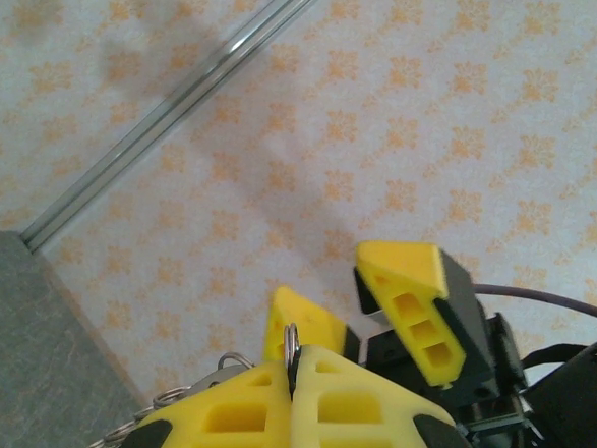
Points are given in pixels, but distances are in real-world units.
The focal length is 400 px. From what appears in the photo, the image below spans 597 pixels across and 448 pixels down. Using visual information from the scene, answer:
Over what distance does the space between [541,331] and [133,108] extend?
0.688 metres

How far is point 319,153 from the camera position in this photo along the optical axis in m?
0.631

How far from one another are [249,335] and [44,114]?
430 mm

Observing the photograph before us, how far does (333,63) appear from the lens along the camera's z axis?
0.625 metres

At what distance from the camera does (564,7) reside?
1.869ft

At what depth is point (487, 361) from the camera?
15.5cm

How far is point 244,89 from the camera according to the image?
64.6 cm

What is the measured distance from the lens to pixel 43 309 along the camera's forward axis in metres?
0.596

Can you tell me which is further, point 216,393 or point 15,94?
point 15,94

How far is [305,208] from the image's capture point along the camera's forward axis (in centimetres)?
63.5

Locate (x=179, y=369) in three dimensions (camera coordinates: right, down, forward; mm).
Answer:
(-201, 245, 668)

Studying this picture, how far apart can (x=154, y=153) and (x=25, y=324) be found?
1.050 ft

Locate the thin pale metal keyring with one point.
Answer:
[291, 336]

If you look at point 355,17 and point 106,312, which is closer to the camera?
point 355,17

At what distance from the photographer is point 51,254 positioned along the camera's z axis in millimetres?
703

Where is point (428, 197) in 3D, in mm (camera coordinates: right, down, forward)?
(196, -41, 607)

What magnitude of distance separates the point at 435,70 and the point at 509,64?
4.00 inches
